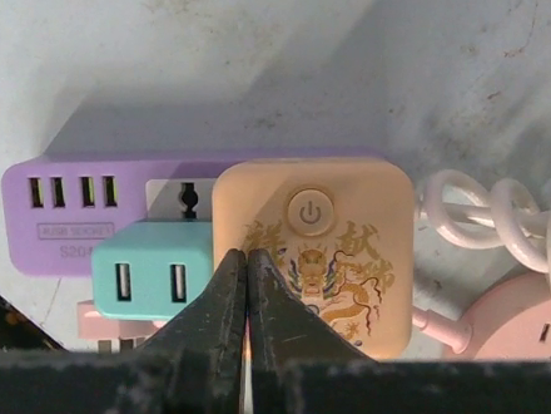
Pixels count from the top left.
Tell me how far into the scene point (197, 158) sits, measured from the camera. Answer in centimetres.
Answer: 21.3 cm.
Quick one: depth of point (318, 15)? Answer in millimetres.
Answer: 223 mm.
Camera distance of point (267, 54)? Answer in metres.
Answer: 0.228 m.
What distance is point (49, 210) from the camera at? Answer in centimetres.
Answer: 21.4 cm.
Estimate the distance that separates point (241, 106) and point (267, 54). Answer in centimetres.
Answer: 2.4 cm.
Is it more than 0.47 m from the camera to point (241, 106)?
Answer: No.
